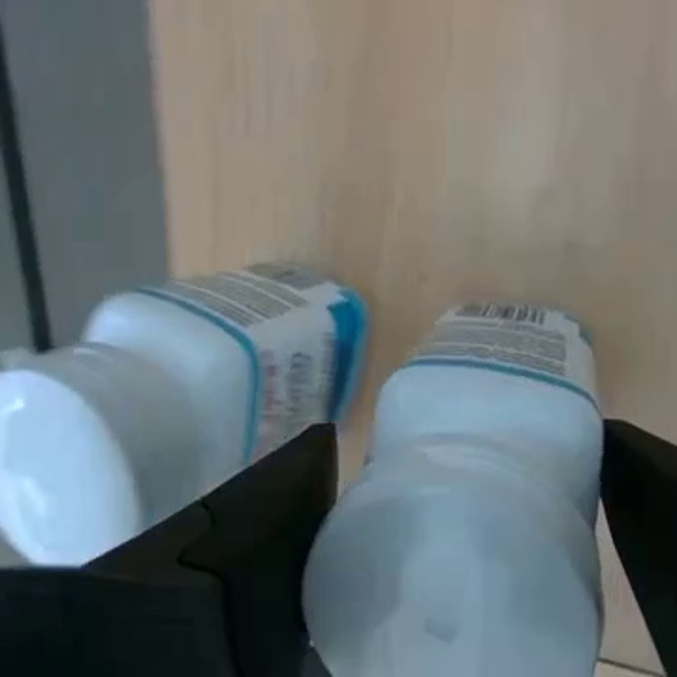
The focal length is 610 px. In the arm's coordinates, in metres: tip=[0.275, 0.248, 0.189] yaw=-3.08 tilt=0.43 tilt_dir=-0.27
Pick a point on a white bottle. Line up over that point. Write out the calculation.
White bottle: at (130, 416)
Where the gripper would land: (466, 452)
Offset right in the image ≈ -0.044 m
Offset up in the image ≈ 0.011 m
Image right, in the arm's axes = (cos(yaw), sin(yaw)) = (cos(-3.08), sin(-3.08)) = (-0.998, -0.062)
Image up, in the arm's axes = (-sin(yaw), cos(yaw)) = (0.062, -0.998)
Move = offset right · image right + offset up · image up = -0.044 · (-0.998, -0.062) + 0.011 · (0.062, -0.998) = (0.045, -0.008) m
Goal = tip + move = (0.275, 0.248) + (0.045, -0.008) = (0.320, 0.240) m
Distance to move = √(0.045² + (-0.008)²) = 0.046 m
Already lined up (within 0.02 m)? 0.046 ≥ 0.02, so no
